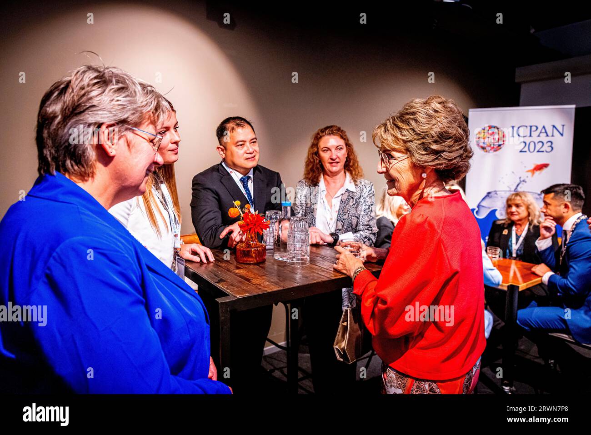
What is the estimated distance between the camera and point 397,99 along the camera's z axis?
446cm

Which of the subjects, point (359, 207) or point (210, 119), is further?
point (210, 119)

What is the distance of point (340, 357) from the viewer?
1.62m

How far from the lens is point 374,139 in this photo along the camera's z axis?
59.7 inches

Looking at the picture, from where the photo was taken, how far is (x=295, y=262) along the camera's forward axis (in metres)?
1.84

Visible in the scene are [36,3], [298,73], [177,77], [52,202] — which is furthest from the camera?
[298,73]

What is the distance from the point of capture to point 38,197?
778 mm

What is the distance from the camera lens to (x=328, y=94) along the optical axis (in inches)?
153

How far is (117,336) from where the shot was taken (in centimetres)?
71

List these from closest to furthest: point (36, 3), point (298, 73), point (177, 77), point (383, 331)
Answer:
point (383, 331), point (36, 3), point (177, 77), point (298, 73)

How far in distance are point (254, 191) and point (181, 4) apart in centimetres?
166

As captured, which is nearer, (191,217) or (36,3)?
(36,3)

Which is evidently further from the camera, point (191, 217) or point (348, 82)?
point (348, 82)

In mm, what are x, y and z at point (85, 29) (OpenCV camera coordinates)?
(-1443, -1289, 2510)

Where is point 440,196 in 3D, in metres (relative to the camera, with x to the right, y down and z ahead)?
(0.53, -0.08, 1.33)

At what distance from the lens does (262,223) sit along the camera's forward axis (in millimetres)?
1772

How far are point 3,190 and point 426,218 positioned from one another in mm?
2549

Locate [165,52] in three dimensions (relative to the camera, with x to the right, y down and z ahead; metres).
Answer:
(-1.02, -1.29, 2.86)

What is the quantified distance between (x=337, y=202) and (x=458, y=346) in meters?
1.55

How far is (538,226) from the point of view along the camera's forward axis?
12.7 feet

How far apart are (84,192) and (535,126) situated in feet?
18.3

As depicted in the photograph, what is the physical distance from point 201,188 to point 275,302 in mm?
1196

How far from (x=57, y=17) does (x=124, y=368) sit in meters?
2.63
